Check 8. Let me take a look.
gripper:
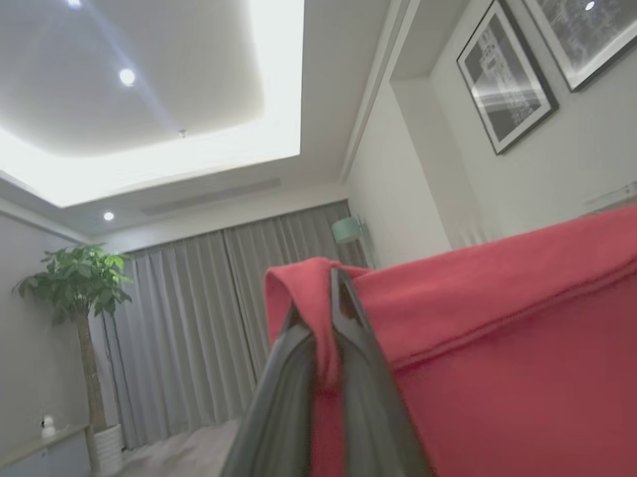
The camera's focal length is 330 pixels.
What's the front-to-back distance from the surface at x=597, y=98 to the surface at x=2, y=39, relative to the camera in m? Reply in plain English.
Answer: How much farther the surface at x=2, y=39 is than the surface at x=597, y=98 from the camera: 0.45 m.
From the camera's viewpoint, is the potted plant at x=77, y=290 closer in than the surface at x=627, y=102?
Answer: No
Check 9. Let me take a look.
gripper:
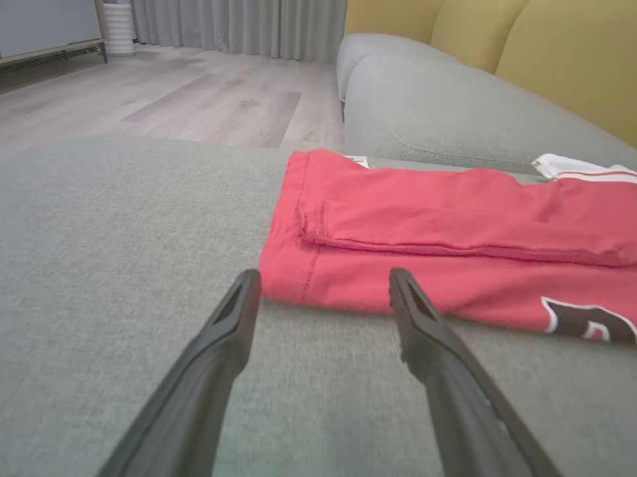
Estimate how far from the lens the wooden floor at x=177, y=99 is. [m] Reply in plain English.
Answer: Along the camera's viewing axis, the wooden floor at x=177, y=99 is 1.75 m out.
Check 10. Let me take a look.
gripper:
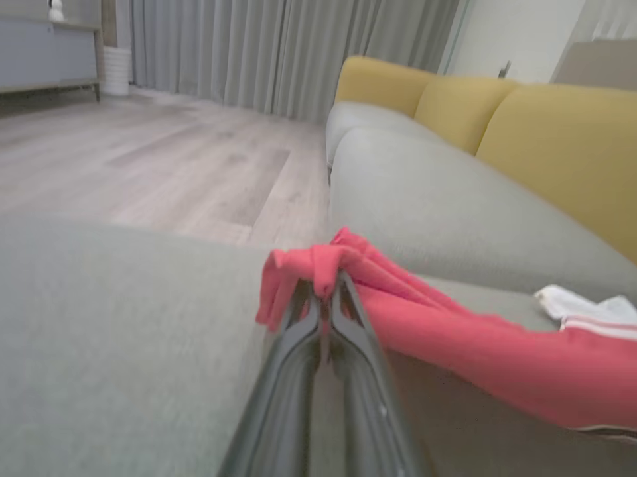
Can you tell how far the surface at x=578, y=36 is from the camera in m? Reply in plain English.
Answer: The camera is separated from the surface at x=578, y=36 by 1.40 m.
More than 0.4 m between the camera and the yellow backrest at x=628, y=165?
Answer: Yes
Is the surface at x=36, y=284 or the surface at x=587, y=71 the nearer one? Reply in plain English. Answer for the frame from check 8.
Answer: Of the surface at x=36, y=284 and the surface at x=587, y=71, the lower depth value goes to the surface at x=587, y=71.
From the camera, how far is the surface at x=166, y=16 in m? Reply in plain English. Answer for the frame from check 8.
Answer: The distance from the camera to the surface at x=166, y=16 is 1.75 m.
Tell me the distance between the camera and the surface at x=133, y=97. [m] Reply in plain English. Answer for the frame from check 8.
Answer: Seen from the camera, the surface at x=133, y=97 lies at a depth of 2.22 m.
